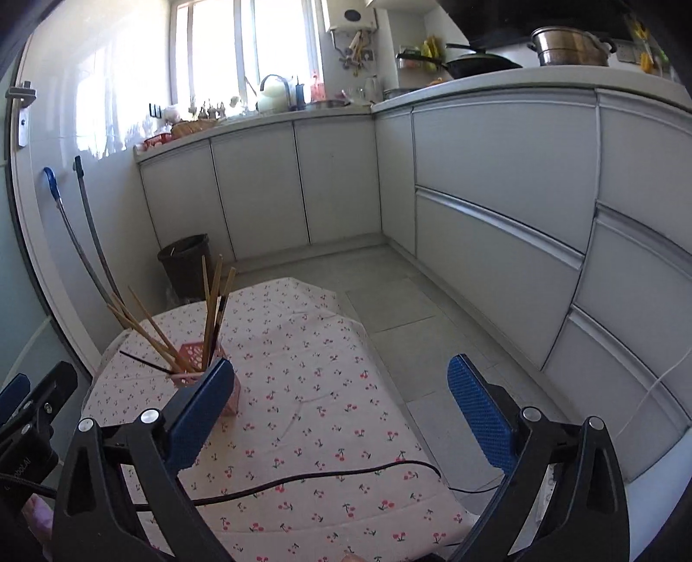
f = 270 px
| the surface at 115,336 z distance from camera | 67.7 cm |
| camera depth of the surface at 266,185 | 120.5 cm |
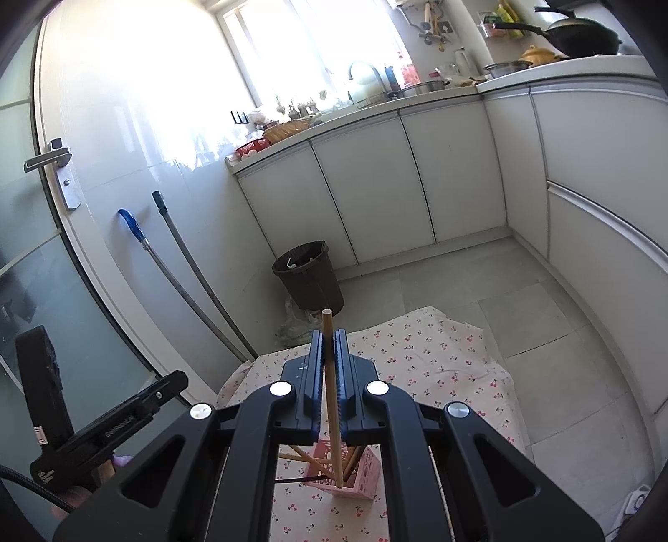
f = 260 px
| the surface at 374,264 z distance from camera | 131.1 cm |
| camera depth of the surface at 212,139 | 101.3 cm |
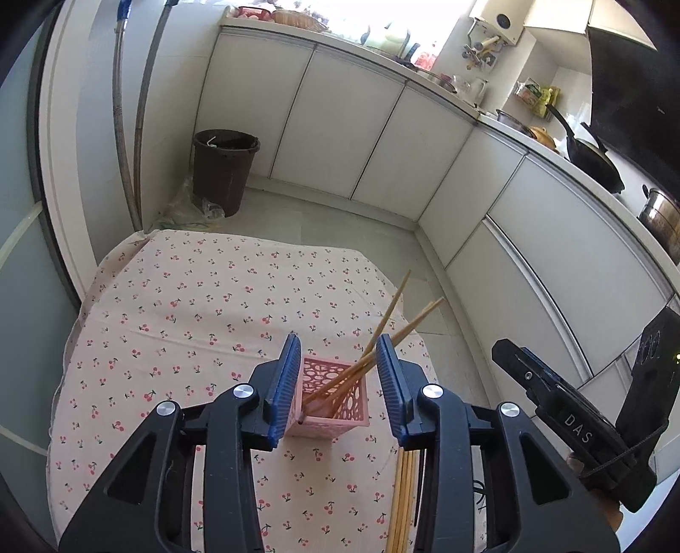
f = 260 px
| the surface at 231,109 z distance from camera | 85.9 cm |
| camera depth of the surface at 131,206 | 40.2 cm |
